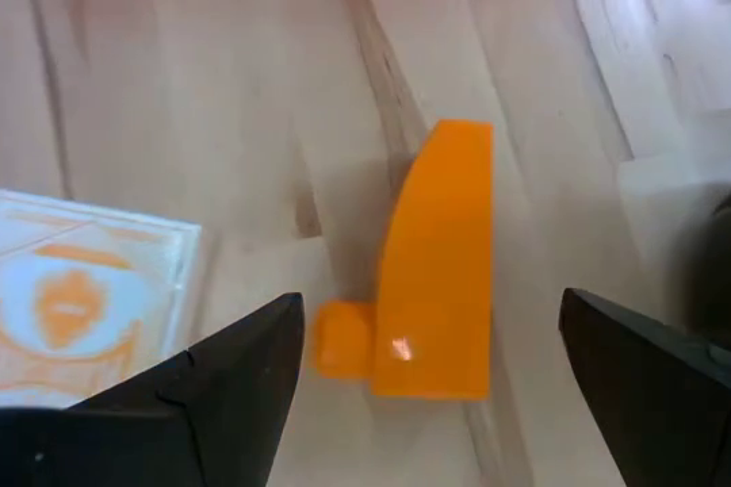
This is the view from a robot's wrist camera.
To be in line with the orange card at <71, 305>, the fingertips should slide 11.6 centimetres left.
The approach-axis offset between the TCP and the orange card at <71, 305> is 2.8 centimetres.
